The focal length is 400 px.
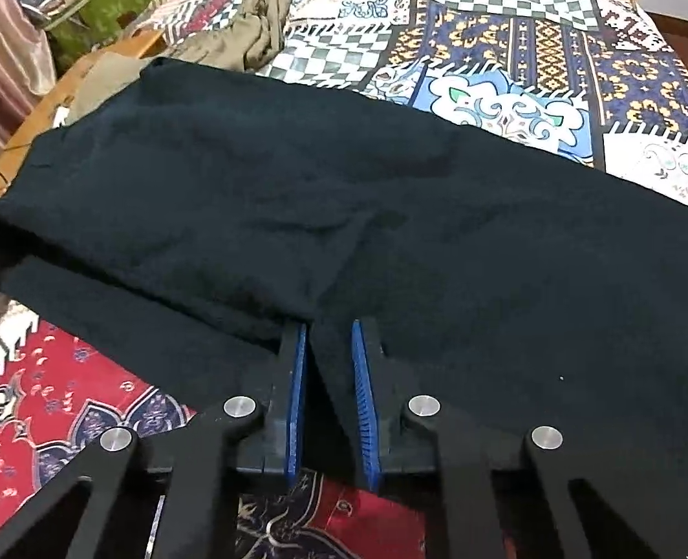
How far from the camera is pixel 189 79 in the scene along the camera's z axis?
0.26 metres

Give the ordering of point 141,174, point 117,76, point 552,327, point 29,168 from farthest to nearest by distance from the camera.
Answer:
point 117,76
point 29,168
point 141,174
point 552,327

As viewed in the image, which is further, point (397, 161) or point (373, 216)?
point (397, 161)

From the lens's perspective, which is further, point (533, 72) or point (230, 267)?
point (533, 72)

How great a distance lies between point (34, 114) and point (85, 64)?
0.594 ft

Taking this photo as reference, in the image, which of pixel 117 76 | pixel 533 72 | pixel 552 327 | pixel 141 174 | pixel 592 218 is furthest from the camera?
pixel 117 76

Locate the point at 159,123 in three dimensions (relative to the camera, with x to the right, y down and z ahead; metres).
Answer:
(-0.115, -0.095, 0.216)

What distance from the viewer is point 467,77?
25.1 centimetres

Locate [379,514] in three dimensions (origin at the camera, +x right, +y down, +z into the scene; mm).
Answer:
(11, 73, 107)

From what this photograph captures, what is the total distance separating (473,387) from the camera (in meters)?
0.13

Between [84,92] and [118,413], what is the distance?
19.49 inches

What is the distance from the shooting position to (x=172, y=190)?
7.36 inches

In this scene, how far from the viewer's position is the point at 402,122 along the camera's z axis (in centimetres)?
20.1

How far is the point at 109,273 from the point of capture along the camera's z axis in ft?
0.54

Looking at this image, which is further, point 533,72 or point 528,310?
point 533,72

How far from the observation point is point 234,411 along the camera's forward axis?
0.08 meters

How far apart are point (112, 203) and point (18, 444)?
132 millimetres

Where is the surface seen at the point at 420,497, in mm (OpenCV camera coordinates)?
(15, 43, 69)

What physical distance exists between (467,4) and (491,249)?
1.000 feet

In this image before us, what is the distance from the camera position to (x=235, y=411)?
0.08 m

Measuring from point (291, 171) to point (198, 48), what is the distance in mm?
317

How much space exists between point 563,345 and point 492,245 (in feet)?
0.17

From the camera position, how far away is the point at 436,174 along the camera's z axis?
18.3cm
